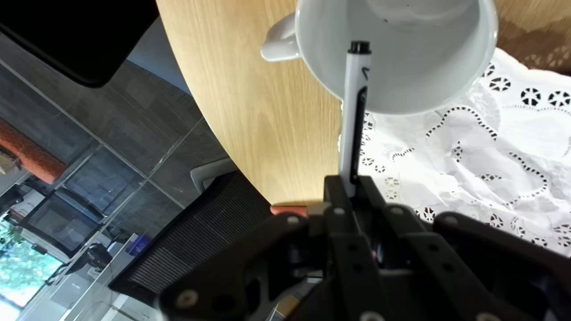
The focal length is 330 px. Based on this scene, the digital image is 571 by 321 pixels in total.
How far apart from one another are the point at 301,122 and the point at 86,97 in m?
2.36

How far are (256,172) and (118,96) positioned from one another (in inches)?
73.75

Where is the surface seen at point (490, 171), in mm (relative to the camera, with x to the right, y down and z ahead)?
(171, 9, 276)

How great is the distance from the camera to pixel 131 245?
4.47 m

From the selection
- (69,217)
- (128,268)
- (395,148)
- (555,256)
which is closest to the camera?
(555,256)

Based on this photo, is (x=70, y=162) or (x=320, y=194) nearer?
(x=320, y=194)

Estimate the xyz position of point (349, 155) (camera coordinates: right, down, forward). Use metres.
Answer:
(0.029, -0.003, 0.156)

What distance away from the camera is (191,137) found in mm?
2022

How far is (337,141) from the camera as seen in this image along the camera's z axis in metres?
0.36

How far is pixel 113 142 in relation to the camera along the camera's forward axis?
2616mm

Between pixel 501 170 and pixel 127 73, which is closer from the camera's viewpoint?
pixel 501 170

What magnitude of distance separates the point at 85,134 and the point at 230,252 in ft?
10.02

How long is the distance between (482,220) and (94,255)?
5233 mm

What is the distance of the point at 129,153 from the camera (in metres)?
2.64

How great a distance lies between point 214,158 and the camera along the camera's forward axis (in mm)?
2100

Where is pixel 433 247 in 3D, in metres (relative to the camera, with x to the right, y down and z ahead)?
(0.043, 0.026, 0.098)

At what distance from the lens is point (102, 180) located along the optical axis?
3499 mm

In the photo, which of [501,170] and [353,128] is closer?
[353,128]

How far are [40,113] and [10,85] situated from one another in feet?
0.90

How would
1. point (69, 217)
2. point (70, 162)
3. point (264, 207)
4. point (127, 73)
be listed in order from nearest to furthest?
point (264, 207) → point (127, 73) → point (69, 217) → point (70, 162)

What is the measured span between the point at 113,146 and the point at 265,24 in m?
2.78

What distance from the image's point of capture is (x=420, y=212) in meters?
0.35

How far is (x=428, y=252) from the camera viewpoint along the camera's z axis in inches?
3.75
